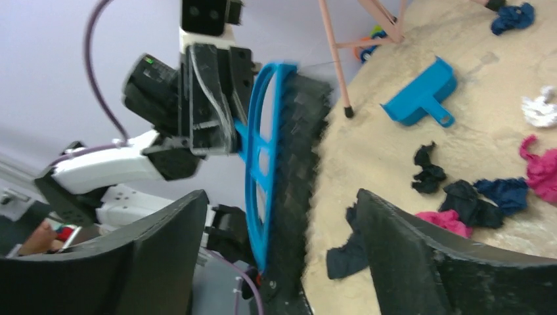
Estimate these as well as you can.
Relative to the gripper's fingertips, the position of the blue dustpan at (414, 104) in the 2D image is higher.
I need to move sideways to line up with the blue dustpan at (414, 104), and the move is 23 centimeters to the right.
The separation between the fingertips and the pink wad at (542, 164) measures 28 centimeters.
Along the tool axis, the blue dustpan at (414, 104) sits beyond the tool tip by 32 centimeters.
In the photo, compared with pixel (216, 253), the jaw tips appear higher.
